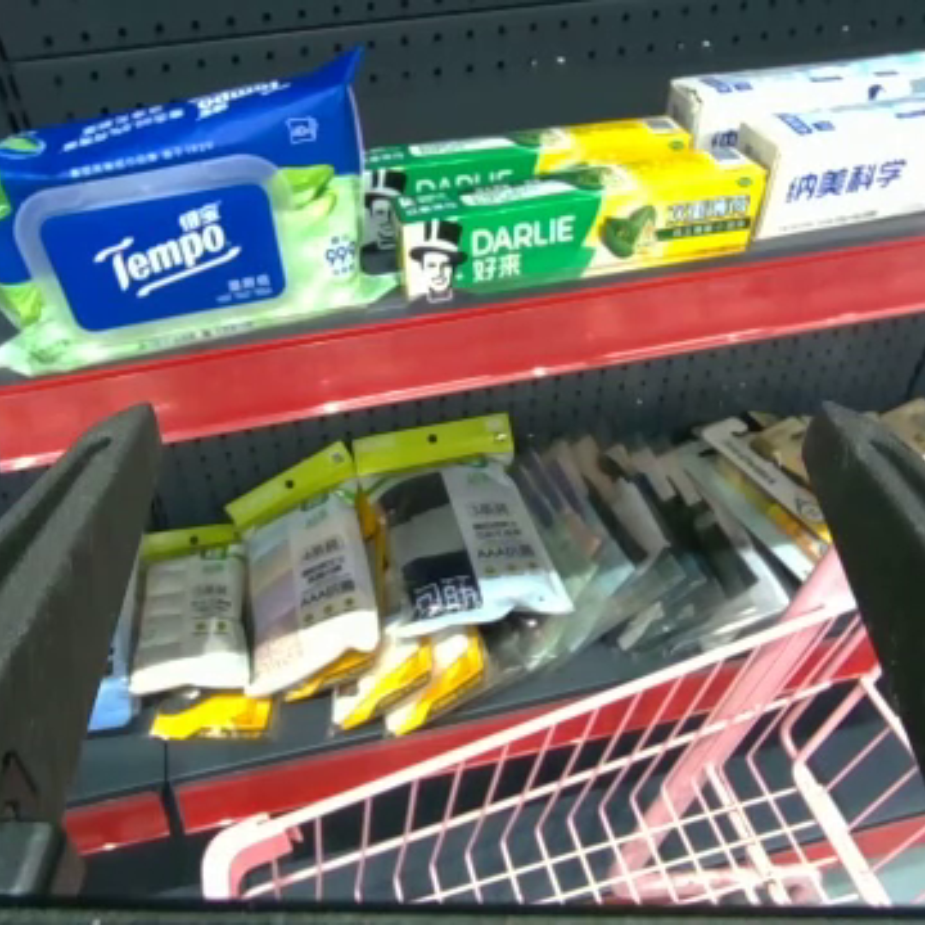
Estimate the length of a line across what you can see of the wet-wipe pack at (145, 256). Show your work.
Physical size ≈ 10.3 cm
Edges: (118, 116), (164, 348)
Size in pixels = √((164 - 118)² + (348 - 116)²) = 237 px
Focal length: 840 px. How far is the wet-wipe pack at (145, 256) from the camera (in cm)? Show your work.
Distance from the camera = focal length · physical size / size in pixels = 840 · 10.3 / 237 = 36.5 cm
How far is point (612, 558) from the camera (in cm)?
79.2
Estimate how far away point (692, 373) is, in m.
0.875
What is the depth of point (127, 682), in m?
0.705
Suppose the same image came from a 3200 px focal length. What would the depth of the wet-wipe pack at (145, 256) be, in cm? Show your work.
Distance from the camera = focal length · physical size / size in pixels = 3200 · 10.3 / 237 = 139.1 cm
